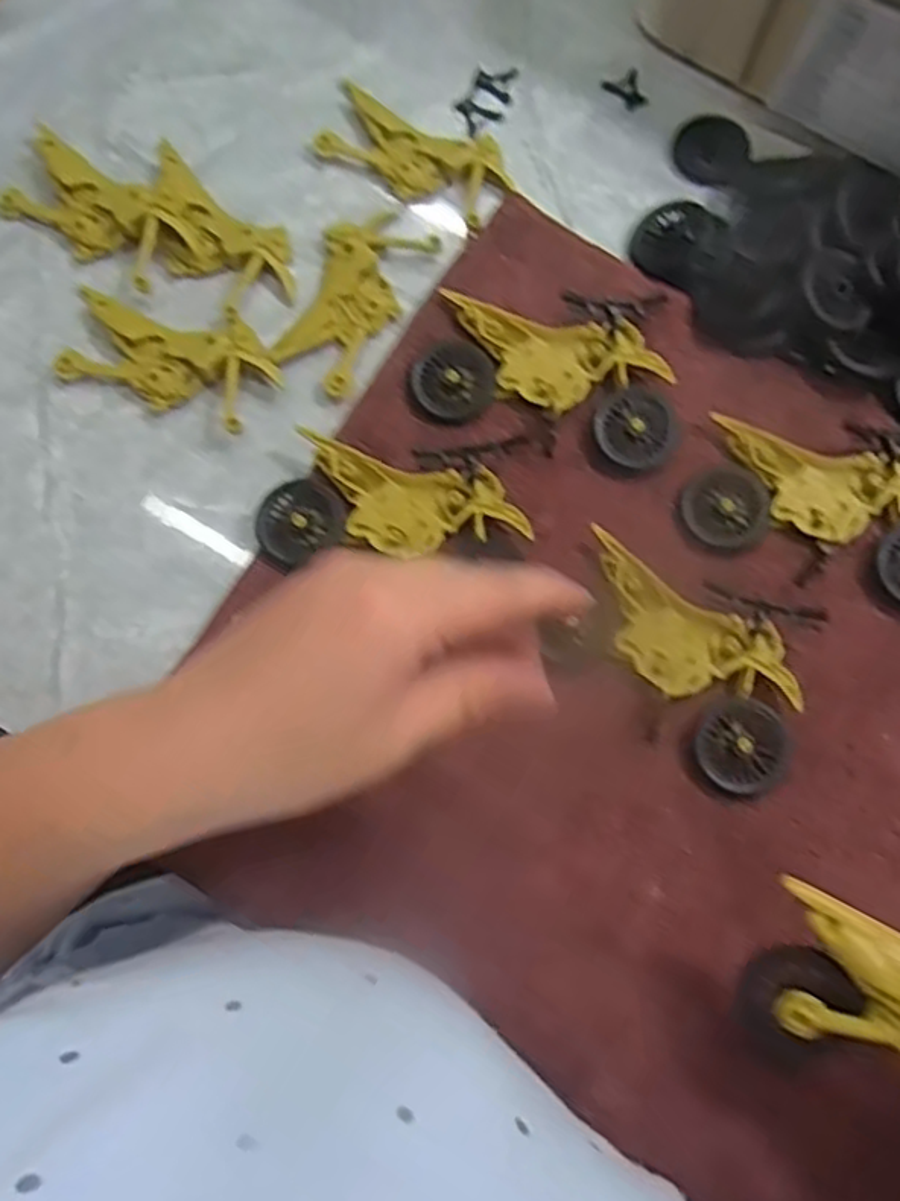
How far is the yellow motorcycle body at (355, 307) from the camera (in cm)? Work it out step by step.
Endpoints: (430, 236), (332, 400)
Physical span ≈ 8.9 cm
Span in the image = √((430 - 332)² + (400 - 236)²) = 191 px
Focal length ≈ 890 px
Distance = focal length × physical span / span in the image = 890 × 8.9 / 191 = 41.5 cm
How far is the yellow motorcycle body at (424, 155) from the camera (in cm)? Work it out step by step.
Endpoints: (354, 116), (514, 186)
Physical span ≈ 8.6 cm
Span in the image = √((514 - 354)² + (186 - 116)²) = 175 px
Distance = focal length × physical span / span in the image = 890 × 8.6 / 175 = 43.7 cm
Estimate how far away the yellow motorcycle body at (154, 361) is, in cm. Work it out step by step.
Endpoints: (88, 315), (279, 370)
Physical span ≈ 8.9 cm
Span in the image = √((279 - 88)² + (370 - 315)²) = 199 px
Distance = focal length × physical span / span in the image = 890 × 8.9 / 199 = 39.8 cm
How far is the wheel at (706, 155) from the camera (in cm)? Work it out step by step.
Endpoints: (671, 151), (750, 151)
Physical span ≈ 4.0 cm
Span in the image = 750 - 671 = 79 px
Distance = focal length × physical span / span in the image = 890 × 4.0 / 79 = 45.1 cm
